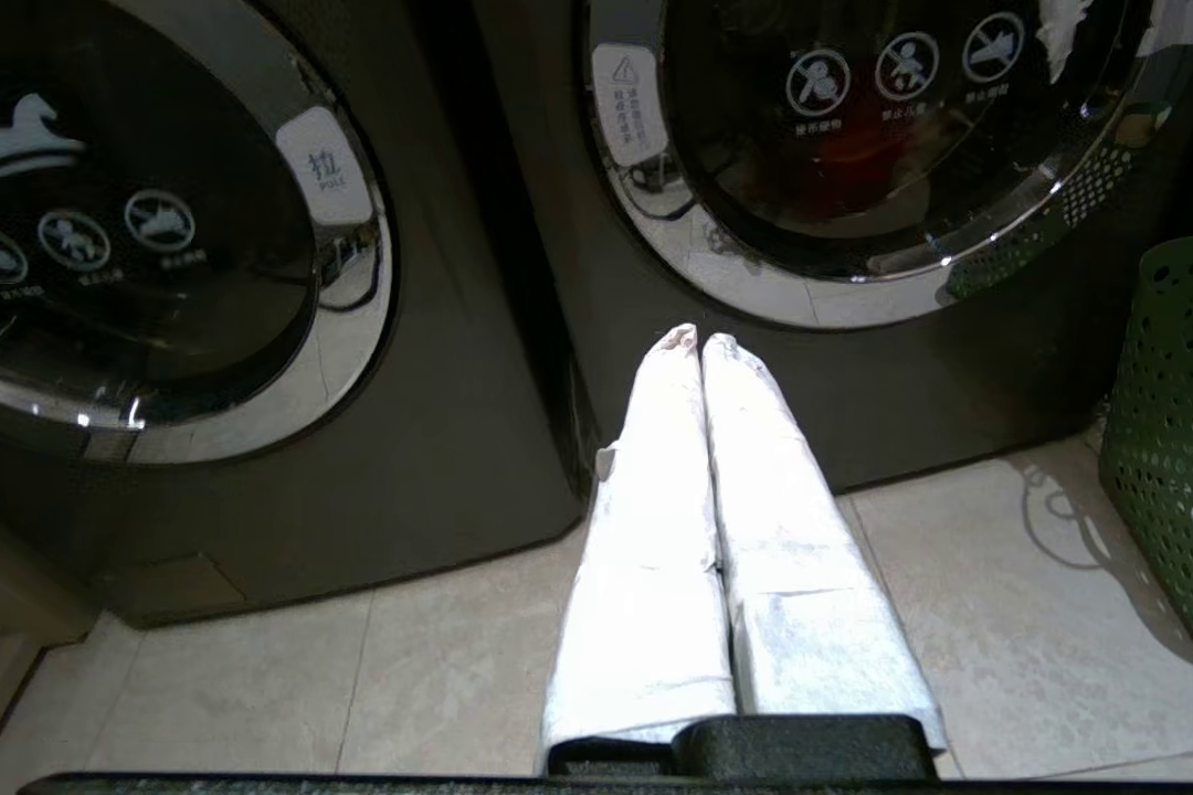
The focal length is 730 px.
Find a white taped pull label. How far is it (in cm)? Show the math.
Position in the image: (625, 64)
Edge pixels: (620, 44), (638, 162)
Size in pixels = √((638 − 620)² + (162 − 44)²) = 119 px
True size ≈ 9.5 cm
Distance from the camera = focal length × true size / size in pixels = 730 × 9.5 / 119 = 58.3 cm
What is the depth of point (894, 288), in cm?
73.9
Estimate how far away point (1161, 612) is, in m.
0.776
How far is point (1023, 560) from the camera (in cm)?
85.6
